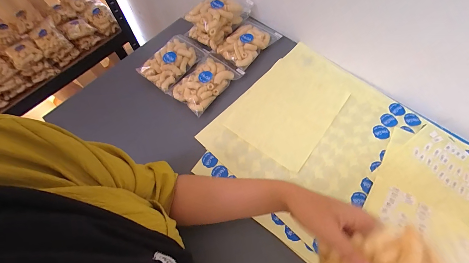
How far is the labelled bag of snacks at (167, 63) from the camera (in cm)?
49.6
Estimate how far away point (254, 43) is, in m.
0.496
